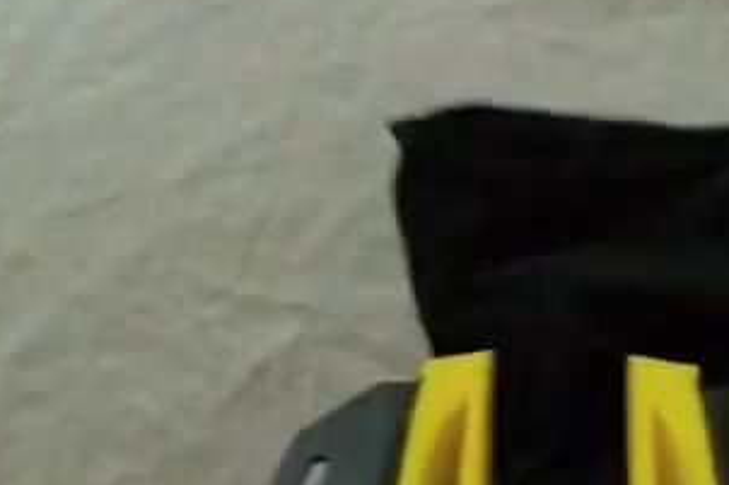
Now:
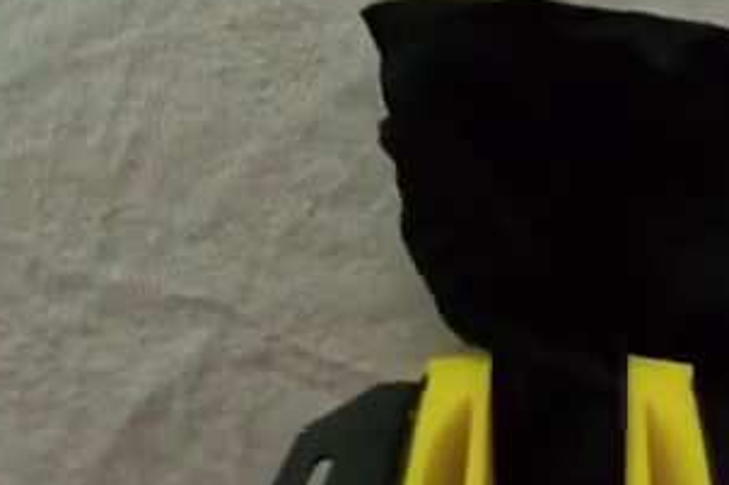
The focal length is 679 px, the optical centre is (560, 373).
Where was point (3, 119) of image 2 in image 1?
[180, 200]
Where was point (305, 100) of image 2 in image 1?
[365, 187]
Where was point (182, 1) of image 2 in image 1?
[292, 133]
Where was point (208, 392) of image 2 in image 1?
[298, 360]
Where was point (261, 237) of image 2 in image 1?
[338, 269]
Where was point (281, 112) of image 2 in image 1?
[353, 197]
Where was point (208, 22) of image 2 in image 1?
[309, 146]
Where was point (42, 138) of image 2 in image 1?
[204, 211]
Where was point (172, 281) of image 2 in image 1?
[281, 294]
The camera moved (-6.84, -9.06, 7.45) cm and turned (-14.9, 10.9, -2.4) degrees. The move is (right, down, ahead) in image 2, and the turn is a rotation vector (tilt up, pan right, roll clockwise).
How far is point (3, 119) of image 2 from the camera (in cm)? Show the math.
Match in image 1: (180, 200)
Lens distortion: too large to triangulate
Depth by eye ≈ 16.0 cm
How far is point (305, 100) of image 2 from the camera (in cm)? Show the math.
Match in image 1: (365, 187)
Lens distortion: too large to triangulate
Depth by eye ≈ 19.5 cm
